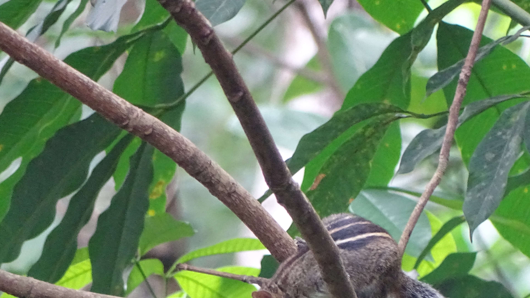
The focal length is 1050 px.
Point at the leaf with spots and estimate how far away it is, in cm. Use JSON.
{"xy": [492, 166], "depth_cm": 75.8}
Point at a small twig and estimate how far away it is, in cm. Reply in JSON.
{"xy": [224, 274], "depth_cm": 76.3}
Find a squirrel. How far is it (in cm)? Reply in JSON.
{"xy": [371, 292], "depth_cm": 89.3}
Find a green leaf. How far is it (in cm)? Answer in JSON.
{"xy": [120, 234], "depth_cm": 90.5}
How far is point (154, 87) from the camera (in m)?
0.920
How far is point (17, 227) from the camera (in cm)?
85.2
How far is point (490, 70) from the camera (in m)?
0.976
